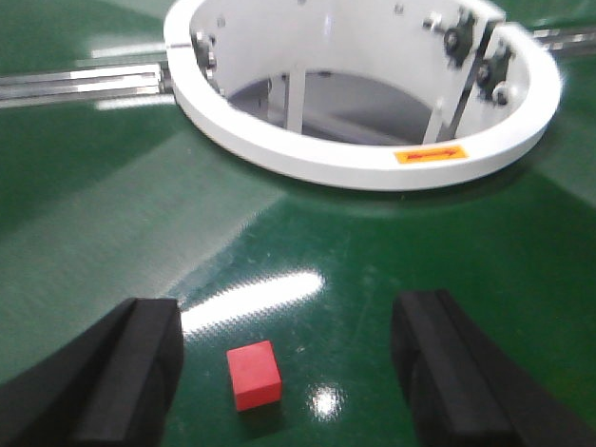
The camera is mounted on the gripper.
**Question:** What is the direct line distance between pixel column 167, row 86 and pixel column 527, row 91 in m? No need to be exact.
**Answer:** Around 0.52 metres

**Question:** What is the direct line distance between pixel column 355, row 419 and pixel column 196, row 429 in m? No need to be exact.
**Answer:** Around 0.12 metres

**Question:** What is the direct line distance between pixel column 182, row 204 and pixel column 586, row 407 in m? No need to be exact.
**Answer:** Around 0.42 metres

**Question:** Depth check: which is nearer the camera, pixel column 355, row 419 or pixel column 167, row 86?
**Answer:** Pixel column 355, row 419

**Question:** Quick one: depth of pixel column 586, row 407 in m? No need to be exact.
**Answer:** Around 0.39 metres

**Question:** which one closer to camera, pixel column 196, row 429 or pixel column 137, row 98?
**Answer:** Pixel column 196, row 429

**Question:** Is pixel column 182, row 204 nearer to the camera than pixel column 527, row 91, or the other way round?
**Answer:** Pixel column 182, row 204

